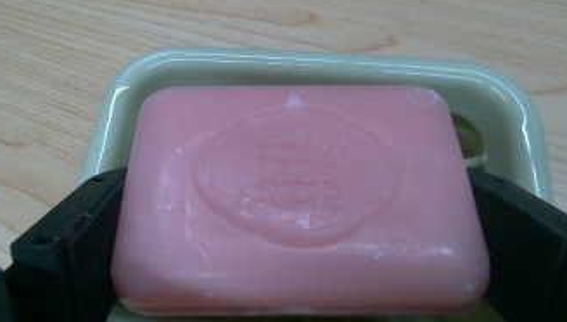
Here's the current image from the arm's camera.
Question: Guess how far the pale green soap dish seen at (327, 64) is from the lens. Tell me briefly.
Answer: Maybe 0.11 m.

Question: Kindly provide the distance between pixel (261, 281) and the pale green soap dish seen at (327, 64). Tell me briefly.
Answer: 0.06 m or so.

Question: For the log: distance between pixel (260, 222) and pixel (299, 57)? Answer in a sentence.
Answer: My estimate is 0.05 m.

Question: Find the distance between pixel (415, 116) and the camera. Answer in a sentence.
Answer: It's 0.08 m away.

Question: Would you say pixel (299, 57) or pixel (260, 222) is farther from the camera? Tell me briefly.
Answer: Probably pixel (299, 57).

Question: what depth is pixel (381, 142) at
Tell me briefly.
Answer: Roughly 0.08 m from the viewpoint.

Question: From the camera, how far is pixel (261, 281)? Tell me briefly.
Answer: Looks like 0.08 m.

